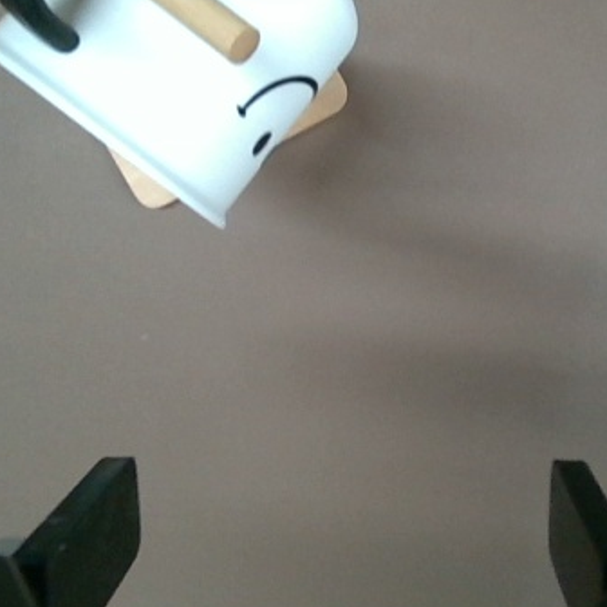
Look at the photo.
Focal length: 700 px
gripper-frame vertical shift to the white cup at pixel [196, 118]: 3.6 inches up
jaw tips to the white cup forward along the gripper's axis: 1.8 inches
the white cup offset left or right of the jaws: 1.8 inches to the left
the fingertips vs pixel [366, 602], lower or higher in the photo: higher
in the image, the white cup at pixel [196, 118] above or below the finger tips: above
